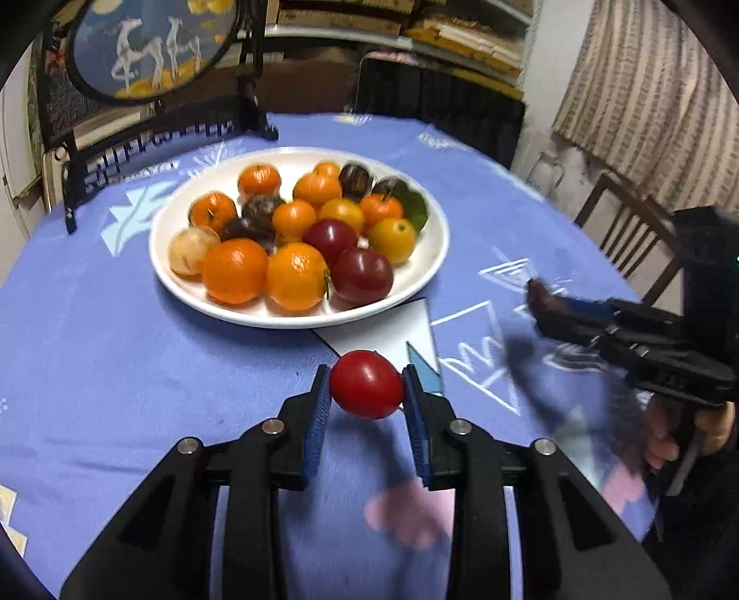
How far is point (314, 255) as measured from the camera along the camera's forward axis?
0.167 meters

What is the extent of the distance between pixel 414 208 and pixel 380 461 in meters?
0.205

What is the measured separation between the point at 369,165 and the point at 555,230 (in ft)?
0.948

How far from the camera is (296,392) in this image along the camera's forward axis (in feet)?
0.507

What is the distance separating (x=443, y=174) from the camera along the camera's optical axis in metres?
0.404

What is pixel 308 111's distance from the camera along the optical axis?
1.008 meters

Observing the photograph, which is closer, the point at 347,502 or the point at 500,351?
the point at 347,502

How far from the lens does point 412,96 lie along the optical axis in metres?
1.012

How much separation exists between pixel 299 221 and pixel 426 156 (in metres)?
0.355

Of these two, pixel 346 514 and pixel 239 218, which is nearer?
pixel 346 514

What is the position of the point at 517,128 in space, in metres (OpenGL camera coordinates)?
(0.871, 1.011, -1.233)

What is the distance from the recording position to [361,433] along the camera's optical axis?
0.144 metres

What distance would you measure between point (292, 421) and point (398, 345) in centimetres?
11.4

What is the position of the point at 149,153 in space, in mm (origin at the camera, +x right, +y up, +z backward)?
(-358, 249, -317)

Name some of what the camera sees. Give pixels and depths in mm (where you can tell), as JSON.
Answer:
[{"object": "blue patterned tablecloth", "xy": [115, 369]}, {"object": "smooth red round fruit", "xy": [366, 384], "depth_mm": 107}]

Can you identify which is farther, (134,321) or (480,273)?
(480,273)

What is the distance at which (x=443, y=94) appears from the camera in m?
1.035

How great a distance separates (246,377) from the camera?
0.154 meters
